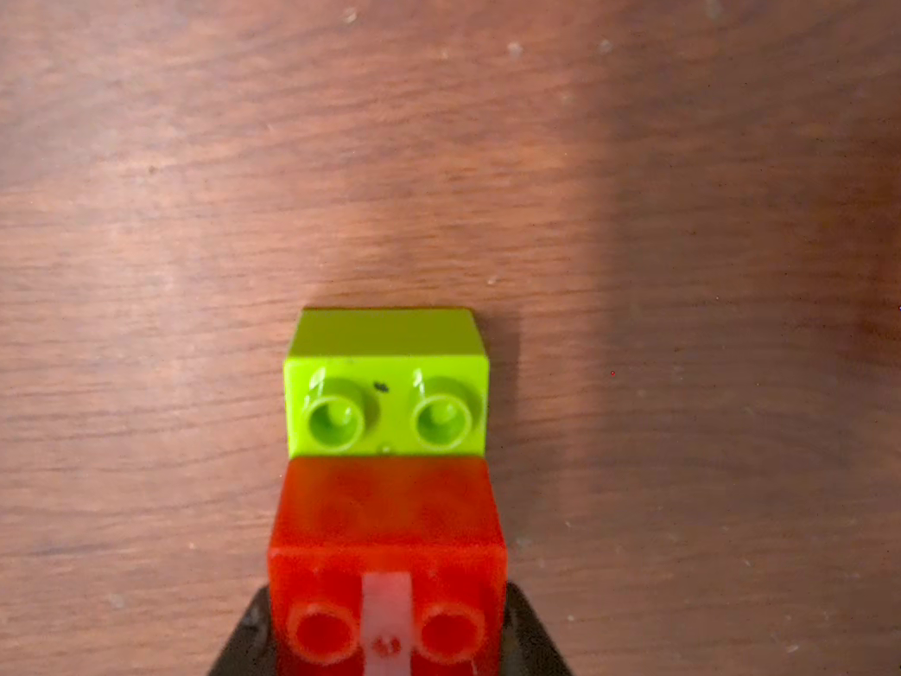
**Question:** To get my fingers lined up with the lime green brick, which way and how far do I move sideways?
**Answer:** Just about 0.002 m left.

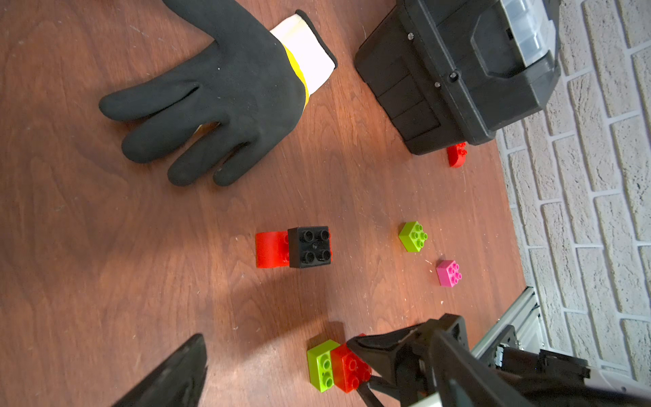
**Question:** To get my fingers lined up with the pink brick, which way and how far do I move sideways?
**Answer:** Just about 0.218 m right.

